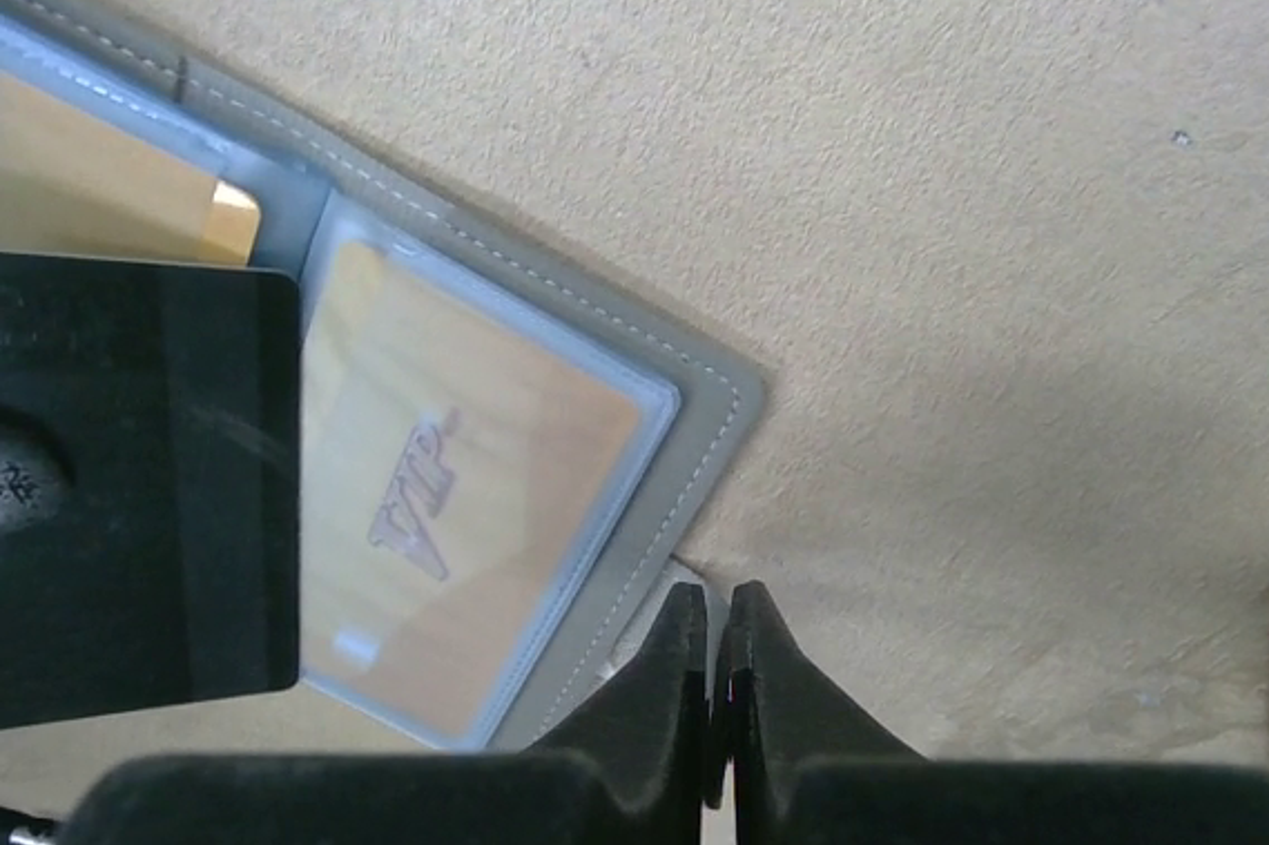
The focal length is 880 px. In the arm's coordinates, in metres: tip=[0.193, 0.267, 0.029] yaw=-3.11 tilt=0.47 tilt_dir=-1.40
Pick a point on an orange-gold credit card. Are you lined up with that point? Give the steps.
Orange-gold credit card: at (462, 451)
Spot straight below the gripper: (730, 551)
Offset right in the picture ≈ -0.045 m
Offset up in the picture ≈ 0.023 m
Picture right, in the arm's axes = (cos(yaw), sin(yaw)) = (cos(-3.11), sin(-3.11)) = (-1.000, -0.032)
Picture up, in the arm's axes = (-sin(yaw), cos(yaw)) = (0.032, -1.000)
Move = offset right × picture right + offset up × picture up = -0.045 × (-1.000, -0.032) + 0.023 × (0.032, -1.000) = (0.046, -0.022) m
Goal = tip + move = (0.193, 0.267) + (0.046, -0.022) = (0.239, 0.245) m
Length of the move = √(0.046² + (-0.022)²) = 0.051 m
Lined up (within 0.02 m)? 0.051 ≥ 0.02, so no
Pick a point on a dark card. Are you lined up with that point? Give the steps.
Dark card: at (150, 375)
Spot straight below the gripper: (730, 551)
Offset right in the picture ≈ -0.088 m
Offset up in the picture ≈ 0.041 m
Picture right, in the arm's axes = (cos(yaw), sin(yaw)) = (cos(-3.11), sin(-3.11)) = (-1.000, -0.032)
Picture up, in the arm's axes = (-sin(yaw), cos(yaw)) = (0.032, -1.000)
Move = offset right × picture right + offset up × picture up = -0.088 × (-1.000, -0.032) + 0.041 × (0.032, -1.000) = (0.089, -0.038) m
Goal = tip + move = (0.193, 0.267) + (0.089, -0.038) = (0.282, 0.229) m
Length of the move = √(0.089² + (-0.038)²) = 0.097 m
Lined up (within 0.02 m)? 0.097 ≥ 0.02, so no
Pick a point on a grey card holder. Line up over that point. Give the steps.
Grey card holder: at (308, 179)
Spot straight below the gripper: (730, 551)
Offset right in the picture ≈ -0.063 m
Offset up in the picture ≈ 0.068 m
Picture right, in the arm's axes = (cos(yaw), sin(yaw)) = (cos(-3.11), sin(-3.11)) = (-1.000, -0.032)
Picture up, in the arm's axes = (-sin(yaw), cos(yaw)) = (0.032, -1.000)
Move = offset right × picture right + offset up × picture up = -0.063 × (-1.000, -0.032) + 0.068 × (0.032, -1.000) = (0.065, -0.066) m
Goal = tip + move = (0.193, 0.267) + (0.065, -0.066) = (0.258, 0.201) m
Length of the move = √(0.065² + (-0.066)²) = 0.093 m
Lined up to begin with (within 0.02 m)? 0.093 ≥ 0.02, so no
